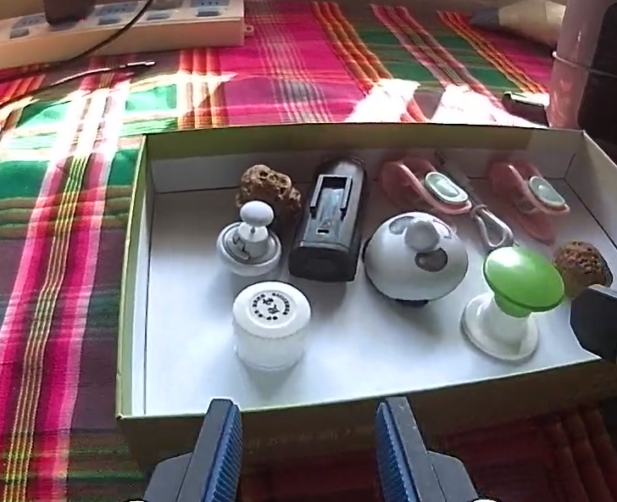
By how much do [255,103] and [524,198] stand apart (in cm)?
17.5

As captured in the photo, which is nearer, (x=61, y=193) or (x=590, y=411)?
(x=590, y=411)

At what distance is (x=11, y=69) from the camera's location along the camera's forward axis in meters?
0.372

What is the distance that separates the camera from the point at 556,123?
12.57 inches

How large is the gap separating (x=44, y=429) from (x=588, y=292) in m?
0.178

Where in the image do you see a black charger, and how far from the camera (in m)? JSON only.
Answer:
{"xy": [330, 217], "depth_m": 0.214}

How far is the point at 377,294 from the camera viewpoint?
21.2 cm

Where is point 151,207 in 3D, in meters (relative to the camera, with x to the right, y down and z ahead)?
(-0.073, -0.021, 0.235)

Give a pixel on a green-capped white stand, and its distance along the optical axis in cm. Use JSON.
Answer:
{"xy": [520, 276], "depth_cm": 18.0}

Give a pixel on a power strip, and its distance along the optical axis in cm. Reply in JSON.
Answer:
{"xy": [105, 30], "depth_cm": 37.2}

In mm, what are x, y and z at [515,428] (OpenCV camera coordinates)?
(75, 63, 170)

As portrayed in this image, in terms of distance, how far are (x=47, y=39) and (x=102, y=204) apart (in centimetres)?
22.6

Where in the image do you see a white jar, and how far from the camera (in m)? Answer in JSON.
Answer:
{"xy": [272, 324], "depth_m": 0.174}

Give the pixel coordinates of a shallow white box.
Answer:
(136, 298)

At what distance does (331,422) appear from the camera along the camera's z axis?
14.1 centimetres

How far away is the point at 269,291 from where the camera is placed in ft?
0.606

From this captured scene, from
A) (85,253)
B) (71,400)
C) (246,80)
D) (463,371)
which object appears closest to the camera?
(71,400)

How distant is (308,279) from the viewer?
0.705 feet

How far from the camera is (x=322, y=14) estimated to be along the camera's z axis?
0.482 meters

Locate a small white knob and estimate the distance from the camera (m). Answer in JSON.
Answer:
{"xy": [253, 234], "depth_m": 0.204}

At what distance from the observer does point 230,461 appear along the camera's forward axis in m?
0.101

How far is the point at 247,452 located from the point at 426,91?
0.954ft

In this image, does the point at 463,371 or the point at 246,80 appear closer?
the point at 463,371
